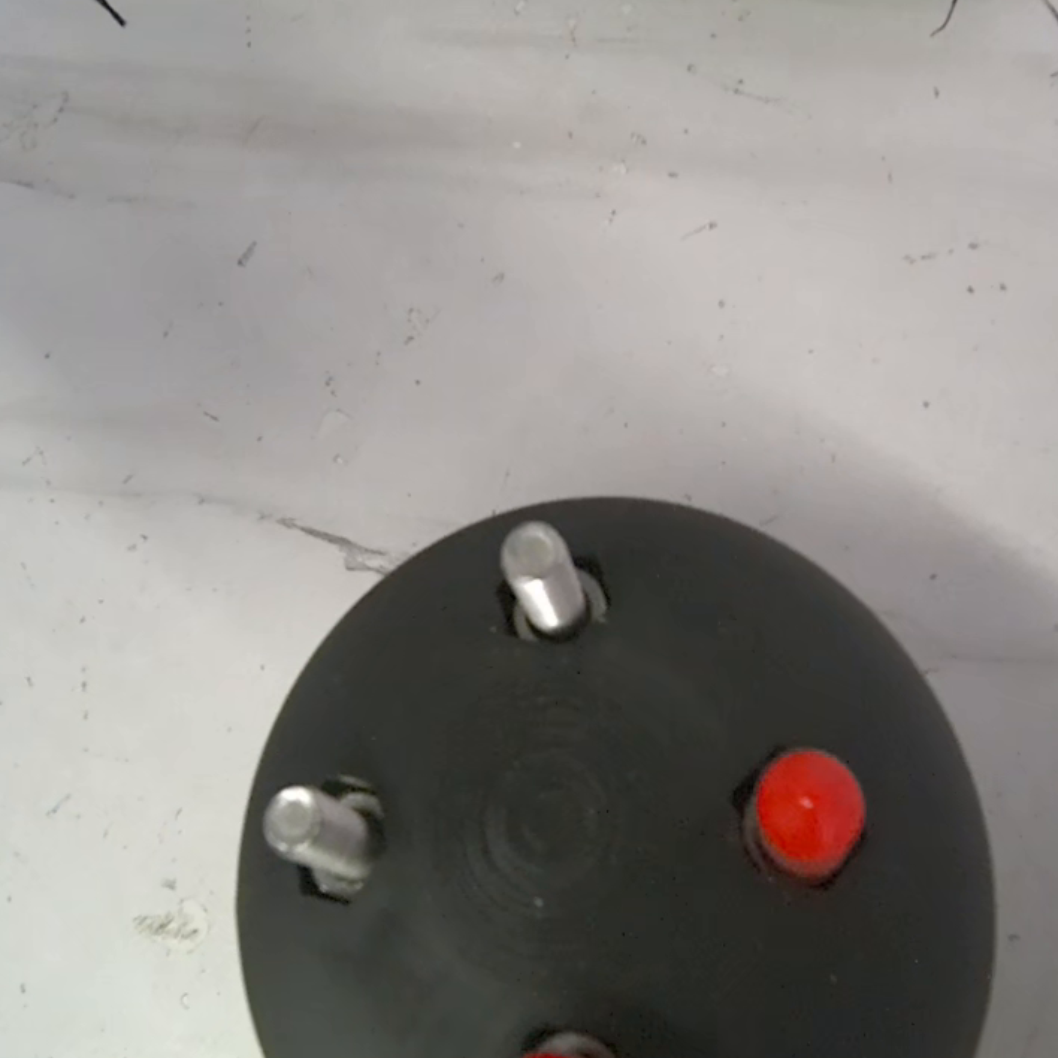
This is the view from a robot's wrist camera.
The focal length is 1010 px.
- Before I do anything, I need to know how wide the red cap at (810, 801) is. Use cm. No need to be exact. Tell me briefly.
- Close to 1 cm.
